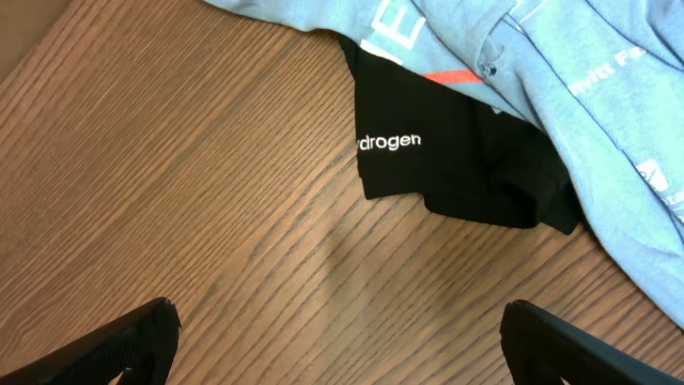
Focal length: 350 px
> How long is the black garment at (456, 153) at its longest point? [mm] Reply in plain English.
Lengthwise, the black garment at (456, 153) comes in at around 148 mm.
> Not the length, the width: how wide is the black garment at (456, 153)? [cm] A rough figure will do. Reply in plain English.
The span of the black garment at (456, 153) from edge to edge is 7 cm.
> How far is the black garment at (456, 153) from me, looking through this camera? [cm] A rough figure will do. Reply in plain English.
From the lens, the black garment at (456, 153) is about 21 cm away.
